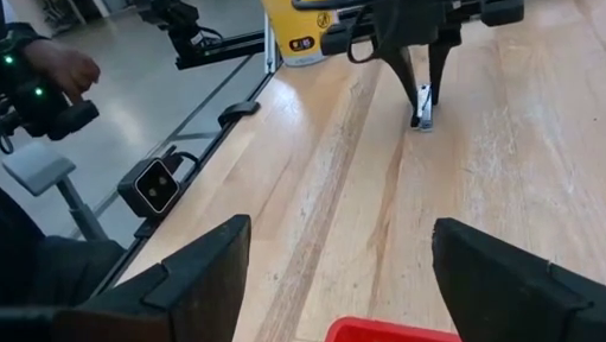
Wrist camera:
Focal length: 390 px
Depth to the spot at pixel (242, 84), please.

3.029 m.

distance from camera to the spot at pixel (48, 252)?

0.760 m.

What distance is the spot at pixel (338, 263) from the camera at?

0.279 m.

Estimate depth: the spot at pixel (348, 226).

0.305 m.

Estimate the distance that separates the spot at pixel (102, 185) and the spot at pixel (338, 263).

2.474 m.

